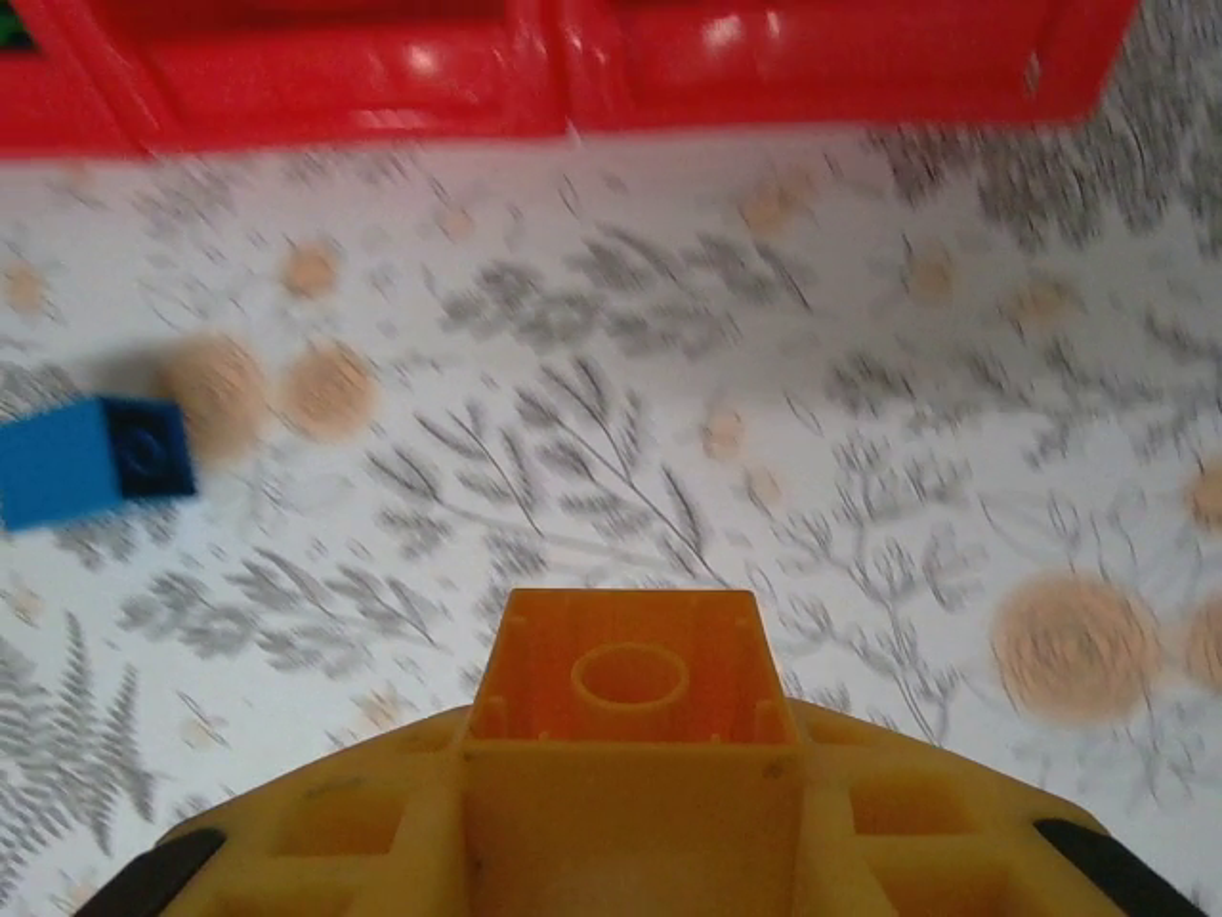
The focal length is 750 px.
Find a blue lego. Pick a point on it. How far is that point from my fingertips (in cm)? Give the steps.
Where the fingertips would meet: at (626, 742), depth ≈ 9.3 cm
Blue lego: at (90, 457), depth ≈ 20.4 cm
Ahead = object depth - fingertip depth = 20.4 - 9.3 = 11.1 cm
Right of the fingertips ≈ -14.7 cm
Down from the fingertips ≈ -3.6 cm
Straight-line distance = sqrt(ahead^2 + right^2 + down^2) = sqrt(11.1^2 + (-14.7)^2 + (-3.6)^2) = 18.8 cm
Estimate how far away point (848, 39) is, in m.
0.16
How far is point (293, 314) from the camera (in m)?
0.23
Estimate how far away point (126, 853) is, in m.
0.24
